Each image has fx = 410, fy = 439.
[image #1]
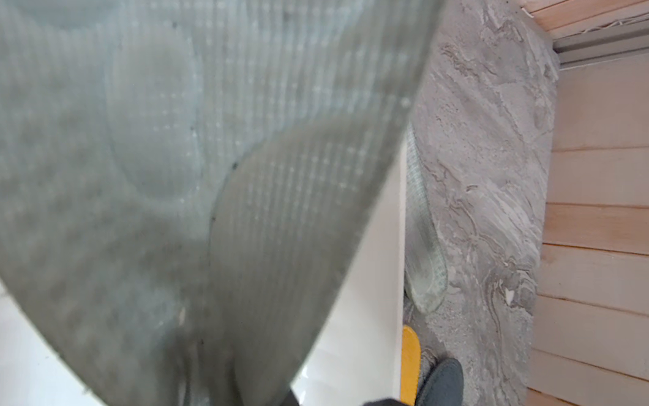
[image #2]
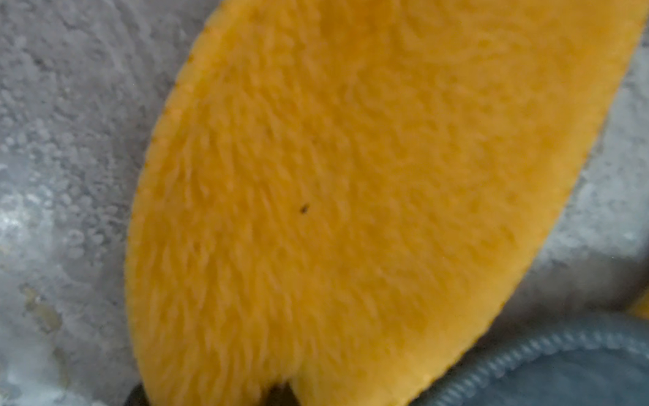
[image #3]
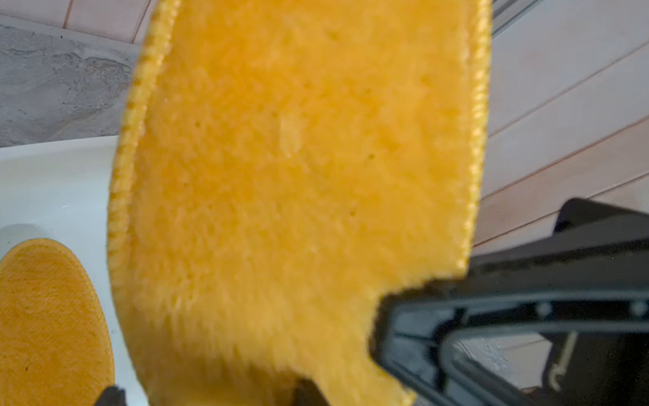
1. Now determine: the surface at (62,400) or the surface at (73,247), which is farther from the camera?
surface at (73,247)
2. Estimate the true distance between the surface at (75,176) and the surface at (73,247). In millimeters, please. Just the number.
51
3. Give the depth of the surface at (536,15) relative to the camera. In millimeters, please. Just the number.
627
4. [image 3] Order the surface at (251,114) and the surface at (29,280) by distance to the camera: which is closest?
surface at (251,114)
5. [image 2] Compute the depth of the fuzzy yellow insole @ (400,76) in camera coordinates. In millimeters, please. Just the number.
80
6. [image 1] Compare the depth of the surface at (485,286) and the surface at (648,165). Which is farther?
surface at (648,165)
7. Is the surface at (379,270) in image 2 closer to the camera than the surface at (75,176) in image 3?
Yes.
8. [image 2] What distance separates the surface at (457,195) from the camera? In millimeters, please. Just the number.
93
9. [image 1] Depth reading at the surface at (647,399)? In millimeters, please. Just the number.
600
